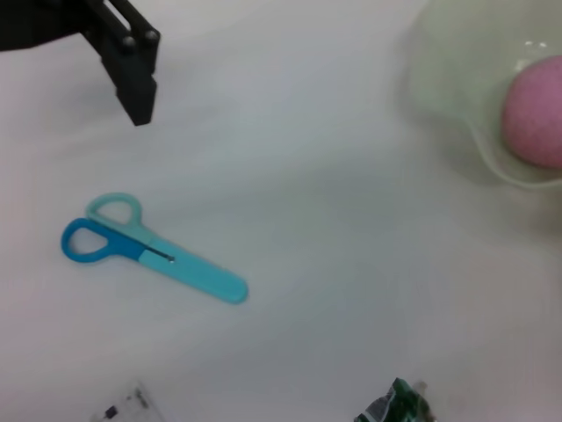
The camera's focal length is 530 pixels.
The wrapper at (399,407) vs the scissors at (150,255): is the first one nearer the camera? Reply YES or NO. YES
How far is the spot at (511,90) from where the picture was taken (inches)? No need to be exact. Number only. 13
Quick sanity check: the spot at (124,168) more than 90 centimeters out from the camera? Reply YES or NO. NO
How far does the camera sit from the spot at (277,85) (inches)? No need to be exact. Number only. 16
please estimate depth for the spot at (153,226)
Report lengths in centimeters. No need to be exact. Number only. 33
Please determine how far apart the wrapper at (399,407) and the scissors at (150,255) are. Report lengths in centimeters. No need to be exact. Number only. 16
